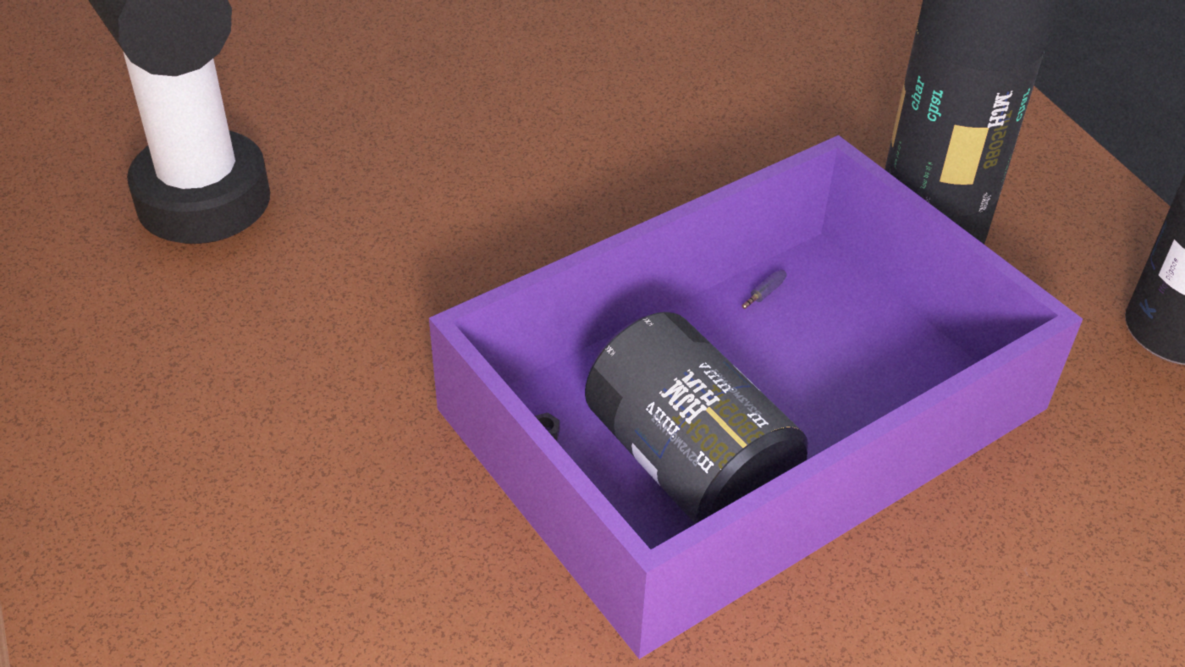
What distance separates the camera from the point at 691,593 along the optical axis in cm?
65.4

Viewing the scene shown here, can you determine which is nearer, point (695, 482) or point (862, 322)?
point (695, 482)

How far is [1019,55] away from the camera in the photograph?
766 mm

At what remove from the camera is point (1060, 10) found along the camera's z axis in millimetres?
2243

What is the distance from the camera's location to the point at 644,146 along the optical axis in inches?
37.72

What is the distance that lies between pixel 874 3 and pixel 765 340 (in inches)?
16.36

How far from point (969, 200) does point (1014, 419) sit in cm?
15.3

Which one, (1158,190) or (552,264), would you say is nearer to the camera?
(552,264)

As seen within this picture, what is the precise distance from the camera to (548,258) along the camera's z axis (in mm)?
872

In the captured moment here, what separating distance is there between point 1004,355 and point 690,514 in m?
0.19

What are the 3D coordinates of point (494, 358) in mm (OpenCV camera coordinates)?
(-56, 14, 765)

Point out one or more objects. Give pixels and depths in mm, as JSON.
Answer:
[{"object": "plug", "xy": [766, 288], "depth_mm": 840}]

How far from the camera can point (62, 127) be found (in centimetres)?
96.0

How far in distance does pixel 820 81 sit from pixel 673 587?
1.689ft

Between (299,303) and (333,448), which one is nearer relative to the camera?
(333,448)

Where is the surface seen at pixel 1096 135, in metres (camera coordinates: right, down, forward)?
(0.758, -0.297, 1.997)

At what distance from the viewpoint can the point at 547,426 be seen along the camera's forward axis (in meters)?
0.77

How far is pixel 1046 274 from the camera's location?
0.87 m
